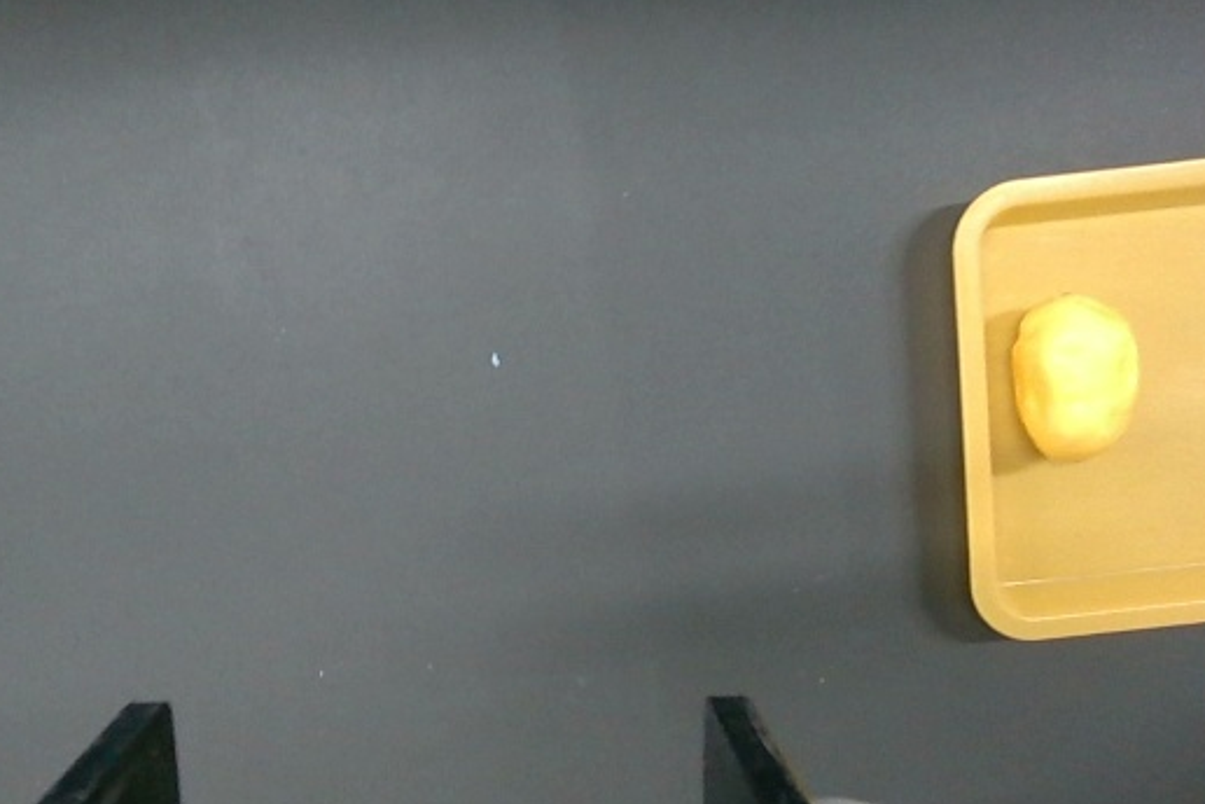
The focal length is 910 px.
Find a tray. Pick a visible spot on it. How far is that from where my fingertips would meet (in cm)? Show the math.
Where the fingertips would meet: pixel (443, 759), depth: about 16.4 cm
Tray: pixel (1112, 541), depth: about 54.0 cm
Forward = object depth - fingertip depth = 54.0 - 16.4 = 37.6 cm
Right of the fingertips: about 37.9 cm
Down from the fingertips: about 1.2 cm
Distance = sqrt(forward^2 + right^2 + down^2) = sqrt(37.6^2 + 37.9^2 + 1.2^2) = 53.4 cm
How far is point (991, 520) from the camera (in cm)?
51.5
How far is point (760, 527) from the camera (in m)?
0.542
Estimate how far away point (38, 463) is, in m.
0.540
